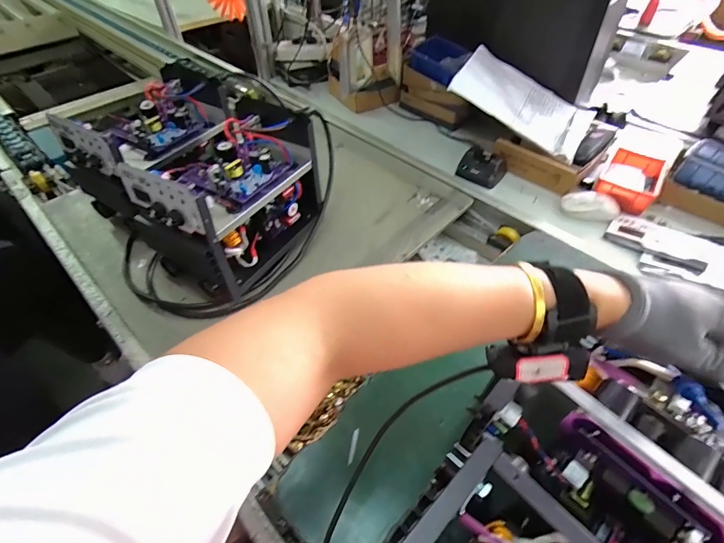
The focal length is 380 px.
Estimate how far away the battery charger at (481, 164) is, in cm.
77.3
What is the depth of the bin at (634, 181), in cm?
73.2
